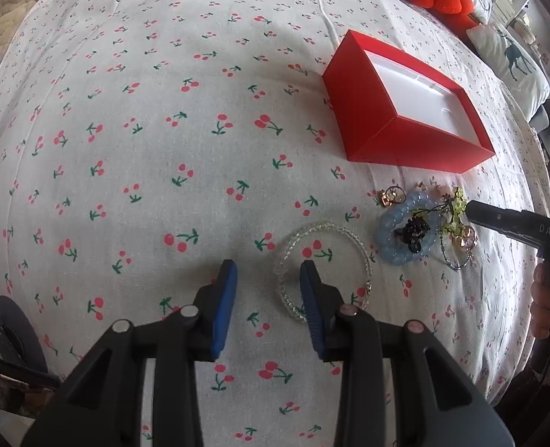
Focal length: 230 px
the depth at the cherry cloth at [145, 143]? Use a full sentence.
The range from the camera to the cherry cloth at [145, 143] is 119 mm.
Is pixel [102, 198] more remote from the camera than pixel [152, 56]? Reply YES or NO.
NO
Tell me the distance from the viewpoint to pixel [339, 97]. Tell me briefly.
Pixel [339, 97] is at a depth of 155 mm.
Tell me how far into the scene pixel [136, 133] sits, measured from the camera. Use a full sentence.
Relative to the camera, pixel [136, 133] sits at a depth of 119 mm.
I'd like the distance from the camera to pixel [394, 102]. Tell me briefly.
The scene depth at pixel [394, 102] is 142 mm.
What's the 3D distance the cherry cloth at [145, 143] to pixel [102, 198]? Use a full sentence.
The estimated distance from pixel [102, 198] to the cherry cloth at [145, 143] is 43 mm.
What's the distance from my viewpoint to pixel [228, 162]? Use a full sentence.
In this image, the depth of pixel [228, 162] is roughly 129 mm.
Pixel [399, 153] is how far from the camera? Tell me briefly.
The distance between the lens and pixel [399, 153] is 149 mm.
